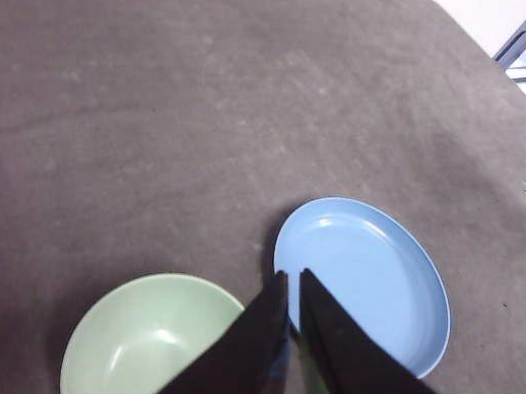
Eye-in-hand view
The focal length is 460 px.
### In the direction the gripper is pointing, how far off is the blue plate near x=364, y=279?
31.0 cm forward.

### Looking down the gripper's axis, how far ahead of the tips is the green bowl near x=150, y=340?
The green bowl near x=150, y=340 is 19.2 cm ahead.

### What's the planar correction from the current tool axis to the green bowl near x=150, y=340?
11.5 cm left and 18.2 cm down.

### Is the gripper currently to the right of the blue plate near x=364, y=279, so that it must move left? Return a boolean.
false

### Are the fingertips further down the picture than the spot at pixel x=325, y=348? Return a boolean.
False.

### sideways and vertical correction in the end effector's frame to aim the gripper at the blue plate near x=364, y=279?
Move 7.2 cm right and 20.4 cm down.

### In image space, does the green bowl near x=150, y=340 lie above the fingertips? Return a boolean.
False.

